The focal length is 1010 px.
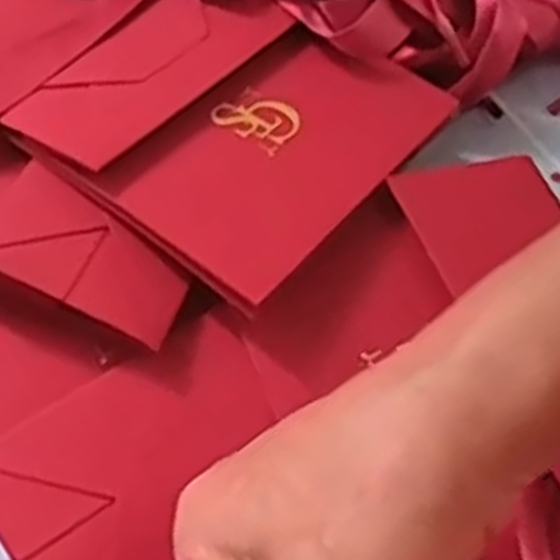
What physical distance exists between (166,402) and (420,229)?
0.360 ft

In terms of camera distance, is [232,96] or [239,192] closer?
[239,192]

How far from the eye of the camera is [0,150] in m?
0.348

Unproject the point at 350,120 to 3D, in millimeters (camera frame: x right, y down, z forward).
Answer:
(27, -61, 386)

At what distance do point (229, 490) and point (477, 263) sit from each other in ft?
0.488

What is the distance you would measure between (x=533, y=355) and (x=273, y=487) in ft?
0.222

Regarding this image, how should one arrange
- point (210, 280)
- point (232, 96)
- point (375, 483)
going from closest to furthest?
1. point (375, 483)
2. point (210, 280)
3. point (232, 96)

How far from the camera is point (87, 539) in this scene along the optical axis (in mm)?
304

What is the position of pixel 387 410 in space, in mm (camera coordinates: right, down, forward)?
(25, 30, 239)

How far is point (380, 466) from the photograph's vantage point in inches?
9.13

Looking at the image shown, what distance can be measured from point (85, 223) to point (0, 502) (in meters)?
0.095

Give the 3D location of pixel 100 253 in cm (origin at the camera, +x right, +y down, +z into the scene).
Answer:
(-6.0, -0.9, 33.6)

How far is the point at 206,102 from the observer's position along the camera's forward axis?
37.6 cm

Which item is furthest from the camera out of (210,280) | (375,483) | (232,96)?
(232,96)

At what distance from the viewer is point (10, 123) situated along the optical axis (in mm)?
350

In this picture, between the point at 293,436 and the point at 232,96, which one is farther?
the point at 232,96

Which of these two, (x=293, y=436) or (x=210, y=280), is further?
(x=210, y=280)

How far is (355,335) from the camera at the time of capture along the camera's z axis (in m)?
0.347

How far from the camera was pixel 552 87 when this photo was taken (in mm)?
467

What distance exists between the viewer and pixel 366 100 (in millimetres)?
395

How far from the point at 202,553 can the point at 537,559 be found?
0.115 meters

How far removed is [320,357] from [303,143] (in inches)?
3.24

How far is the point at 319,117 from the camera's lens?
0.383m
